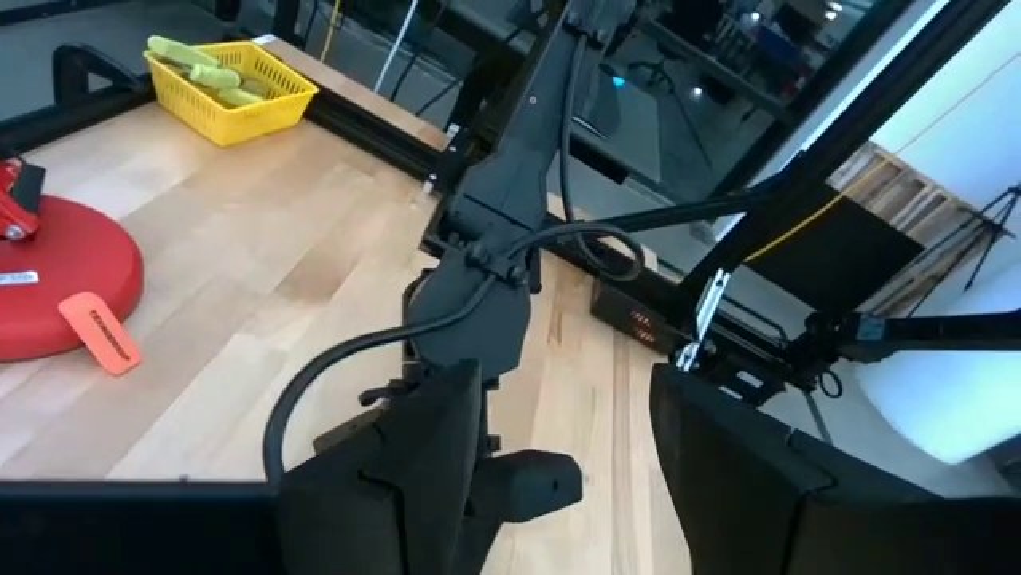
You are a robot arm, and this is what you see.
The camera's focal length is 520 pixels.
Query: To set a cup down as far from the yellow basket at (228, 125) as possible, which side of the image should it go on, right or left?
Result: right
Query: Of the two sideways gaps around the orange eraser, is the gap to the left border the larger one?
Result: no
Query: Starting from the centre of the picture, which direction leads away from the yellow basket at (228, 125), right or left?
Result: right
